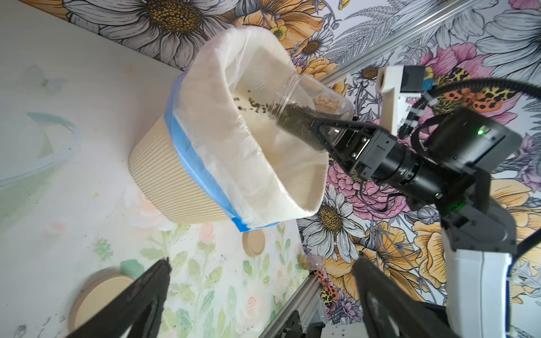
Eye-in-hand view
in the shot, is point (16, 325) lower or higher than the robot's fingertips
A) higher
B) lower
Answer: B) lower
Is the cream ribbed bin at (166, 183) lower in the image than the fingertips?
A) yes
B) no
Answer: B) no
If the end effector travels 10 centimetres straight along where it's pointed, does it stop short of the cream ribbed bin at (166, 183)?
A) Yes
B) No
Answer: A) Yes
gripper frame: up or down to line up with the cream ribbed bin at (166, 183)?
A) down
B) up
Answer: A) down
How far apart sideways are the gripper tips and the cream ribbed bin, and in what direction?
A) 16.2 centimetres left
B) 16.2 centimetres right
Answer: A) 16.2 centimetres left
